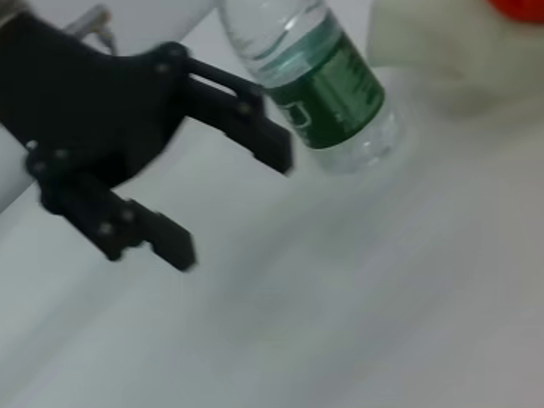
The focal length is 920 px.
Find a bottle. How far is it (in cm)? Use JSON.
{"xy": [294, 40], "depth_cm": 53.7}
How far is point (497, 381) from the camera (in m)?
0.41
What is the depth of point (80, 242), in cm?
78.1
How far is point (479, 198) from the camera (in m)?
0.50
